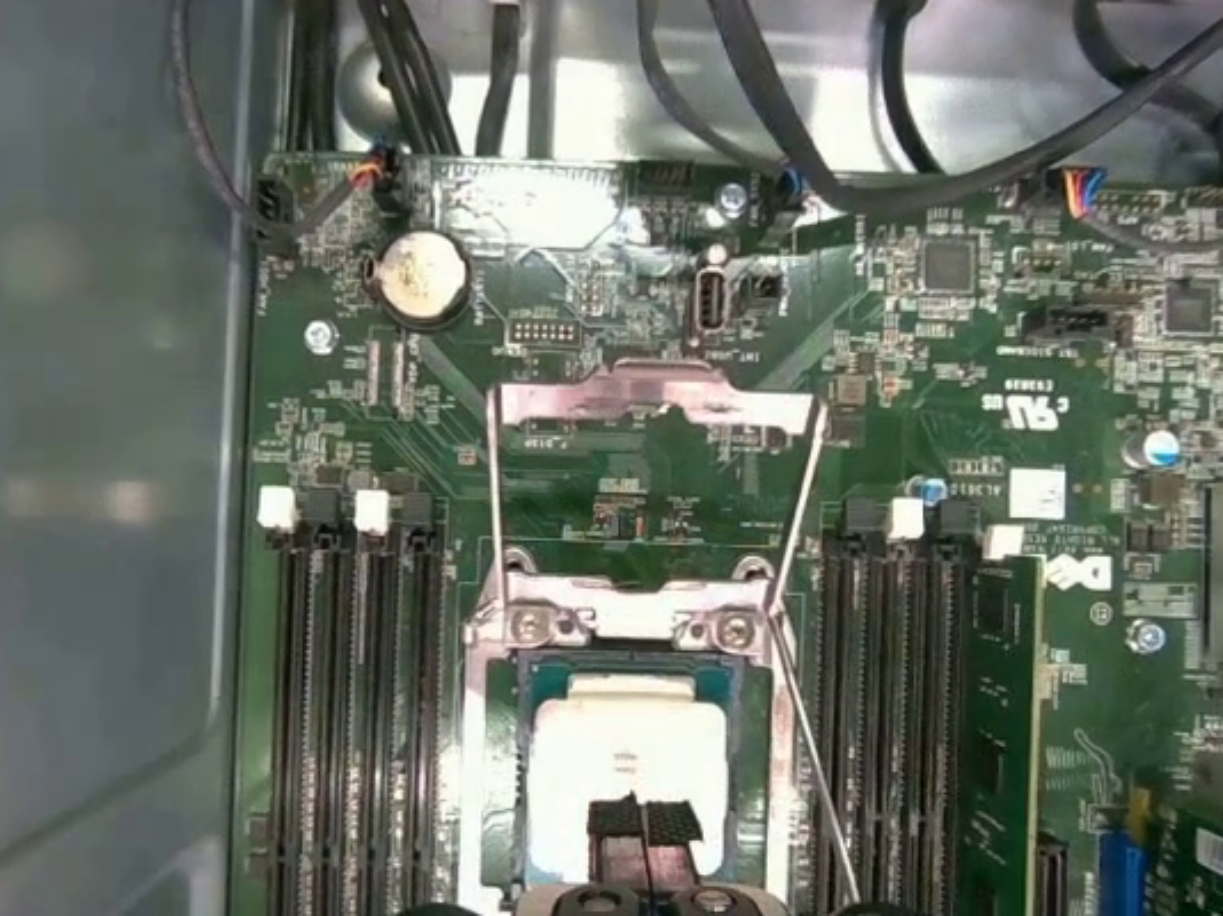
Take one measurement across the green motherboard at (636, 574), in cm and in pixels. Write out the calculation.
Actual size ≈ 23.1 cm
Edges: (244, 568), (1211, 583)
Size in the image = sqrt((1211 - 244)^2 + (583 - 568)^2) = 967 px
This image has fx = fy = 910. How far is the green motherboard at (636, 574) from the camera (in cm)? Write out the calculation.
Distance = focal length * actual size / size in the image = 910 * 23.1 / 967 = 21.7 cm
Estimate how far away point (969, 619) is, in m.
0.208
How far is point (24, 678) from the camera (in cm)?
13.5
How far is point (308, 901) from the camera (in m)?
0.210
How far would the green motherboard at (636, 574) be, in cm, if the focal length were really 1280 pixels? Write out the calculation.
Distance = focal length * actual size / size in the image = 1280 * 23.1 / 967 = 30.6 cm
